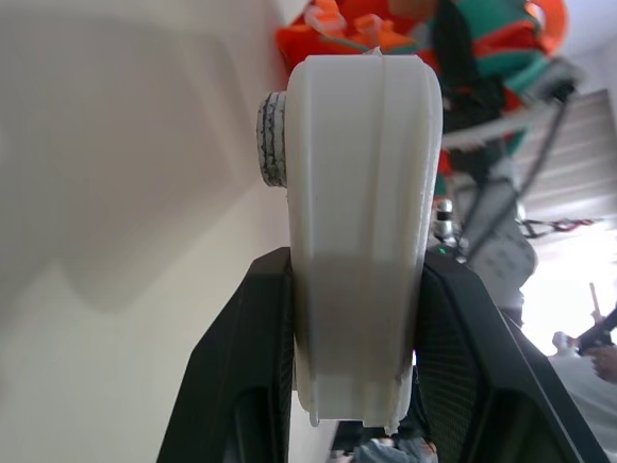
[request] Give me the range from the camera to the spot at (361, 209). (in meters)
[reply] 0.072 meters
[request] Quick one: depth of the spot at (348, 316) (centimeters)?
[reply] 7.9 centimeters
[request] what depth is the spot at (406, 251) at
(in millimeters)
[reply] 74 millimeters
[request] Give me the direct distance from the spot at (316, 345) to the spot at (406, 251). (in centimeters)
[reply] 2.7 centimeters
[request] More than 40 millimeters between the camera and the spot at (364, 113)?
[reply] Yes
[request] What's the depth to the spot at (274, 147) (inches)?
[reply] 3.1 inches
